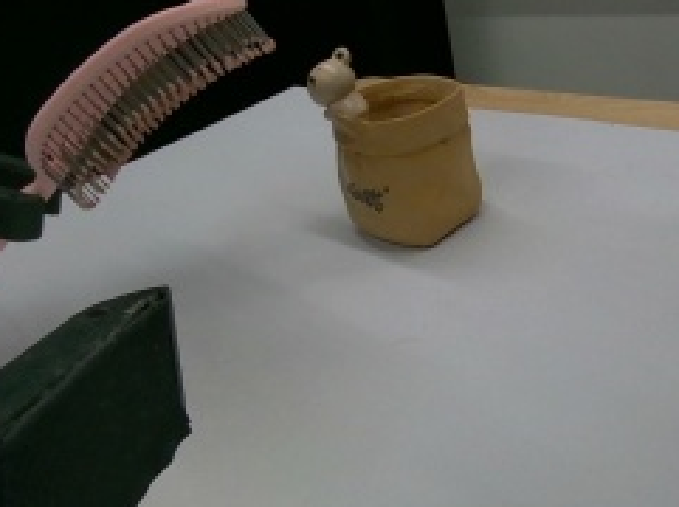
- Would shifting the pouch to the right, in the camera's view, reduce its clearance from the hairbrush?
= no
- To centre the hairbrush in the frame, would a left or right pan of the camera help?
= left
- If y grows downward from the top of the photo, does the hairbrush have a smaller y than the pouch?
= yes
